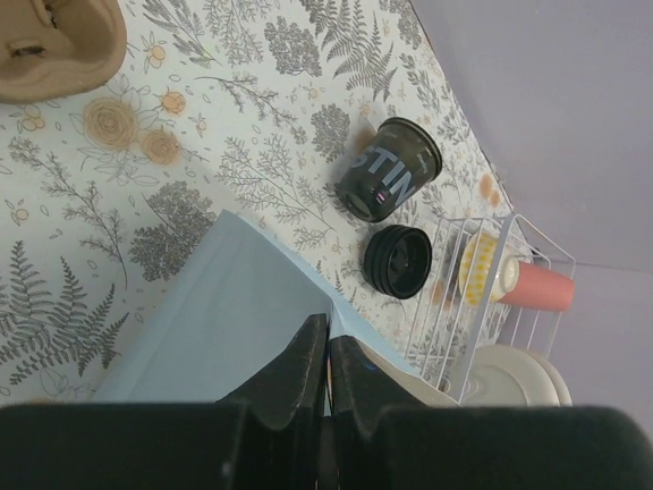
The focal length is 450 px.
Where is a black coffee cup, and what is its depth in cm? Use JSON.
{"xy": [401, 159], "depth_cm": 47.0}
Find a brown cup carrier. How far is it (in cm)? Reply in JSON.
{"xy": [47, 50], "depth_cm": 28.9}
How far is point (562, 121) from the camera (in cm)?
61.3
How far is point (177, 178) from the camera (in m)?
0.384
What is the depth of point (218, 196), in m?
0.412
